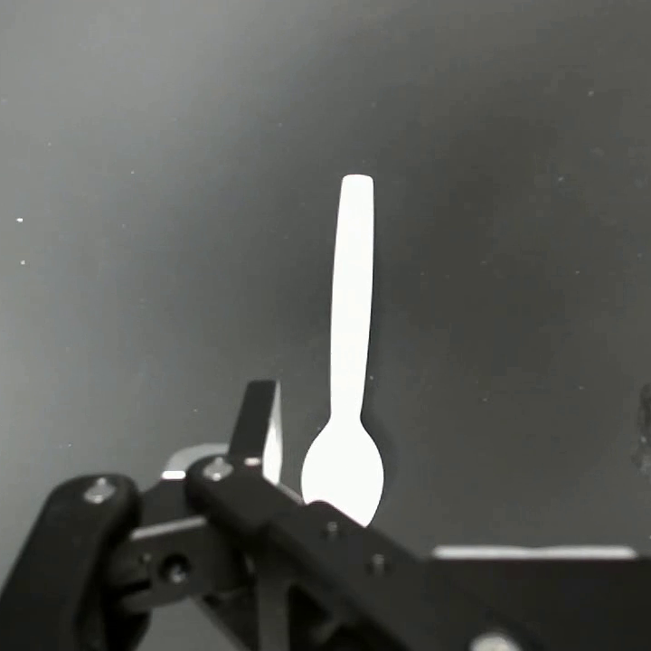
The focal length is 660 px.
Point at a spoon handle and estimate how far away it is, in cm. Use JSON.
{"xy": [352, 301], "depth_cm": 24.0}
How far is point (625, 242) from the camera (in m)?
0.23
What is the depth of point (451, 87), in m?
0.21
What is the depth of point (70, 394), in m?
0.26
